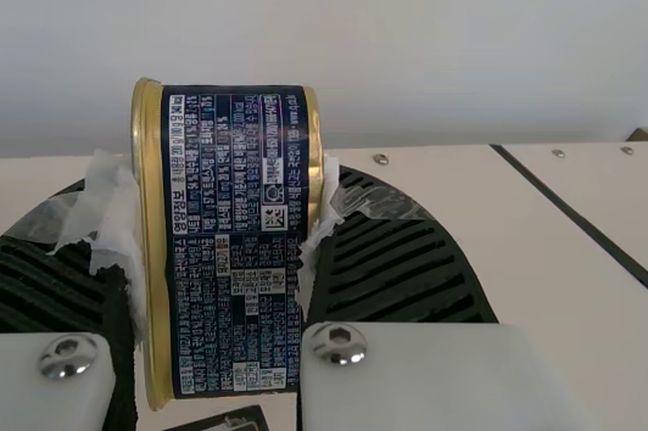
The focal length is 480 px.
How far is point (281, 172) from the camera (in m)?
0.112
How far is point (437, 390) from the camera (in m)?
0.063
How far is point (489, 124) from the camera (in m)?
0.567
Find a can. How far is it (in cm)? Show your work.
Position in the image: (228, 155)
Endpoints: (223, 87), (240, 394)
Apparent size = sqrt((240 - 223)^2 + (394 - 87)^2) = 307 px
Actual size ≈ 7.8 cm
Distance = focal length * actual size / apparent size = 480 * 7.8 / 307 = 12.2 cm
